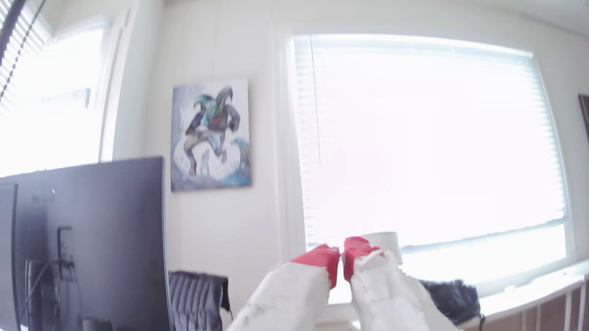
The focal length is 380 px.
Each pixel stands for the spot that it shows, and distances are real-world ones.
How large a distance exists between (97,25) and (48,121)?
1.977 feet

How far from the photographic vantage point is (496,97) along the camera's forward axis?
6.329 feet

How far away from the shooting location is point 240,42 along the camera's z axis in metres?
1.916

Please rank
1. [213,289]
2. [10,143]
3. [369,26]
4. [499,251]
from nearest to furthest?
1. [213,289]
2. [10,143]
3. [499,251]
4. [369,26]

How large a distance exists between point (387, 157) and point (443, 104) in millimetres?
453

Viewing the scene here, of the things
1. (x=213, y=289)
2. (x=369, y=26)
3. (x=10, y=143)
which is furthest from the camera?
(x=369, y=26)

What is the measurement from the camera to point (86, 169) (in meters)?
0.675

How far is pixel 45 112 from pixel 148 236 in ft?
5.068

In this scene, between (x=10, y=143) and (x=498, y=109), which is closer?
(x=10, y=143)

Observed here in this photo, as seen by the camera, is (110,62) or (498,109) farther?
(498,109)

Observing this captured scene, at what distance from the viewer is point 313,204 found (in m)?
1.792

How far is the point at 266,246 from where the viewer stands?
1.729 meters

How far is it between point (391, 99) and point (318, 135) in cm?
43.2

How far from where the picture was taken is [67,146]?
60.53 inches

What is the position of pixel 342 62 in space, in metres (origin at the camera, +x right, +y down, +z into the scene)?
(0.175, -0.582, 1.925)

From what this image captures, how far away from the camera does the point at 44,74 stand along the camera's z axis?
1.590 meters

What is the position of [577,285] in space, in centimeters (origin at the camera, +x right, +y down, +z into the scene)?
(139.8, 58.8, 137.7)

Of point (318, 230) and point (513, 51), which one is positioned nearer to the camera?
point (318, 230)

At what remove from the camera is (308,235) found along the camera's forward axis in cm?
176.6

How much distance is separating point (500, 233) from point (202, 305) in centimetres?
153.5

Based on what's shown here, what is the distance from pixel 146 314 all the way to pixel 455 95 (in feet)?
6.093

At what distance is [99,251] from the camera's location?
24.98 inches

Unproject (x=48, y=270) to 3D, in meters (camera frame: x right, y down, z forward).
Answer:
(-0.572, 0.215, 0.601)
